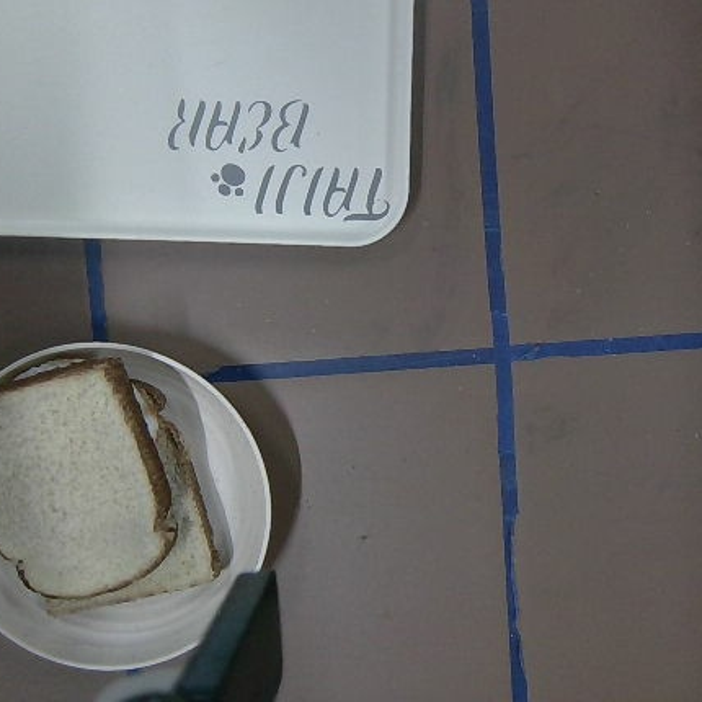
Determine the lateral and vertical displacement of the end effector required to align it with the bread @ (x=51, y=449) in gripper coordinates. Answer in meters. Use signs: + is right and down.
[-0.237, 0.050]

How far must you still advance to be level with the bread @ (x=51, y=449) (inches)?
10.3

